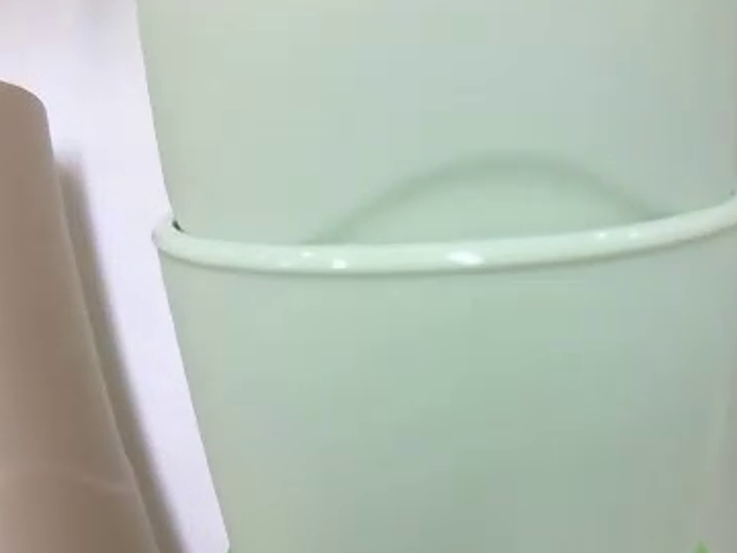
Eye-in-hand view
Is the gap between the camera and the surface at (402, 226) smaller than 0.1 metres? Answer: Yep
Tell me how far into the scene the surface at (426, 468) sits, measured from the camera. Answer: It's about 7.0 centimetres away.
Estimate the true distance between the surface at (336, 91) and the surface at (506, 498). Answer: My estimate is 4.3 centimetres.
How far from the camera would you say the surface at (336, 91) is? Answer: Its depth is about 6.1 centimetres.
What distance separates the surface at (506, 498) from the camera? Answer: The camera is 7.1 centimetres from the surface at (506, 498).
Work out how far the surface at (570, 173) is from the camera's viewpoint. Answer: I'd estimate 6.2 centimetres.
